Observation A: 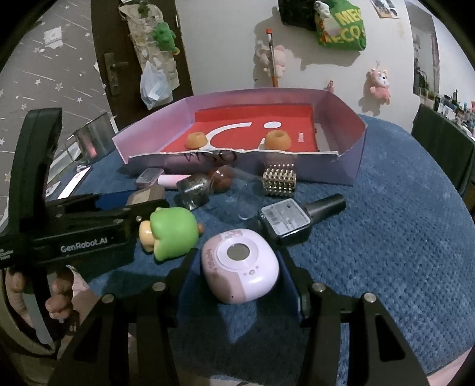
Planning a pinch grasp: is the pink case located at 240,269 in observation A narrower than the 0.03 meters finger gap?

No.

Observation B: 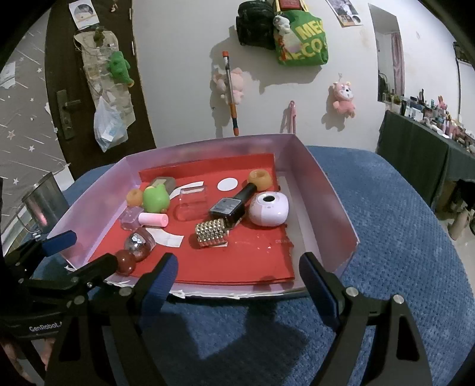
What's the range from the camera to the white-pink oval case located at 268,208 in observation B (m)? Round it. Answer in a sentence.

Its depth is about 0.19 meters.

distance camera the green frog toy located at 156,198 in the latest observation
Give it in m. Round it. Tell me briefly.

Looks like 0.23 meters.

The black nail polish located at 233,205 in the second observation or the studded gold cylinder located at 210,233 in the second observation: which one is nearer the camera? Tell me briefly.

The studded gold cylinder, I think.

